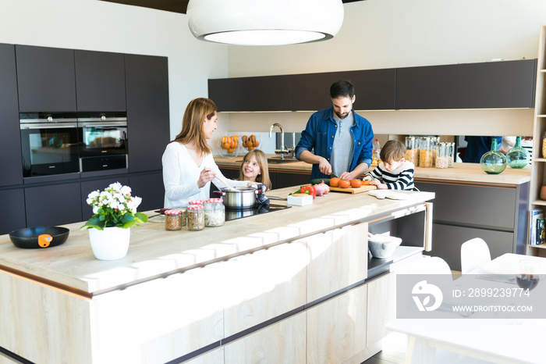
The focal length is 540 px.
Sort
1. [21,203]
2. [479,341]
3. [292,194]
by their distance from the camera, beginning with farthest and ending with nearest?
1. [21,203]
2. [292,194]
3. [479,341]

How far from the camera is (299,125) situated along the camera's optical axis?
6.19 meters

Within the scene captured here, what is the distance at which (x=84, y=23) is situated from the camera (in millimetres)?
5164

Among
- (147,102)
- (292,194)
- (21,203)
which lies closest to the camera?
(292,194)

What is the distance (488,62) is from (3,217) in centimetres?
419

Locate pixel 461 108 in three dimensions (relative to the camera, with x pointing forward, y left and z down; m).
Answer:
(4.78, -1.66, -0.64)

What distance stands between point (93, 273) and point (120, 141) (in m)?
3.65

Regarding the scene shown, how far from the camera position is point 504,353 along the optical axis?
1641mm

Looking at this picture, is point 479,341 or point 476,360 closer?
point 479,341

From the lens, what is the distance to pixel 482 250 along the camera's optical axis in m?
2.80

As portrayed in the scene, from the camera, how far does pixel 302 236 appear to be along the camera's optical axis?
2.58 meters

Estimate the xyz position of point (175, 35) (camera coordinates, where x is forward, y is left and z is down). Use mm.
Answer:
(6051, 1084, -1632)

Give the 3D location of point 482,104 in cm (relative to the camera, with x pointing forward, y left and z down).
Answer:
(462, -179, -66)

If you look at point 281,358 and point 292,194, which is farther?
point 292,194

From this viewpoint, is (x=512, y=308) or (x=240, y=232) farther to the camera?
(x=240, y=232)

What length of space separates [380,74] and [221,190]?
8.95 ft

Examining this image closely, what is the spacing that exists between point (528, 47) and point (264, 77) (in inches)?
104

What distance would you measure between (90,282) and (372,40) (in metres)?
4.55

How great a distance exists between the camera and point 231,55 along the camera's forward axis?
21.9 feet

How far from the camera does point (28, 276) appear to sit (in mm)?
1925

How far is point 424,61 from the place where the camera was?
5.22m

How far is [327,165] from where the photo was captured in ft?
12.3

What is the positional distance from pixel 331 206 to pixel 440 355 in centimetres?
100
